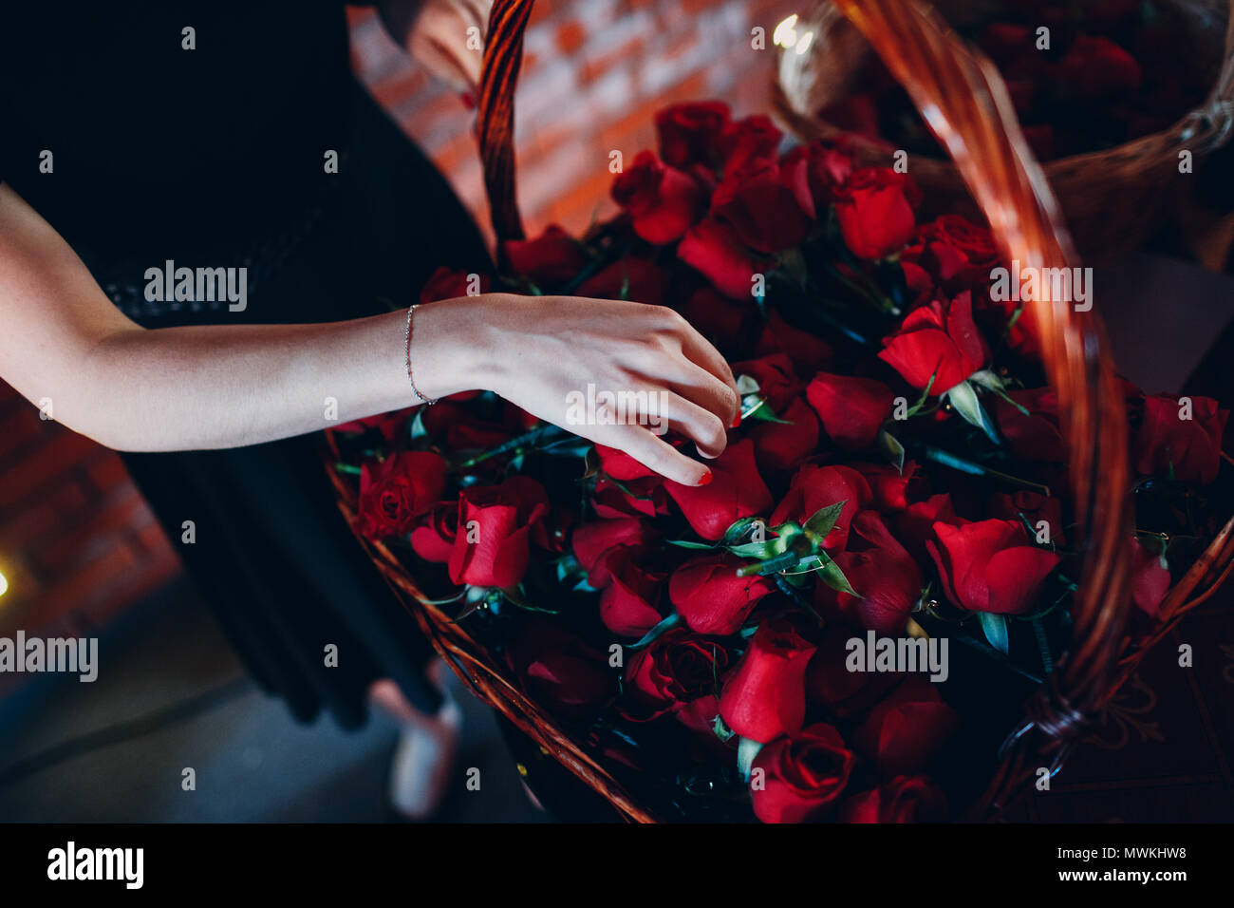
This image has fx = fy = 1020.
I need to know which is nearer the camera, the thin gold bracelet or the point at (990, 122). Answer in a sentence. Out of the thin gold bracelet and the point at (990, 122), closest to the camera is the point at (990, 122).
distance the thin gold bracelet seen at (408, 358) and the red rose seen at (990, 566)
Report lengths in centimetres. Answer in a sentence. The estimated distance from the red rose seen at (990, 566) to the thin gold bracelet seen at (408, 358) is 30 cm.
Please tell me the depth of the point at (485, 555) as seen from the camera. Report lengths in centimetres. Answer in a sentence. The distance from the camera to the point at (485, 555) is 51 cm.
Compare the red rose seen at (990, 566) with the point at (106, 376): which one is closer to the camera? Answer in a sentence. Checking the red rose seen at (990, 566) against the point at (106, 376), the one with less depth is the red rose seen at (990, 566).
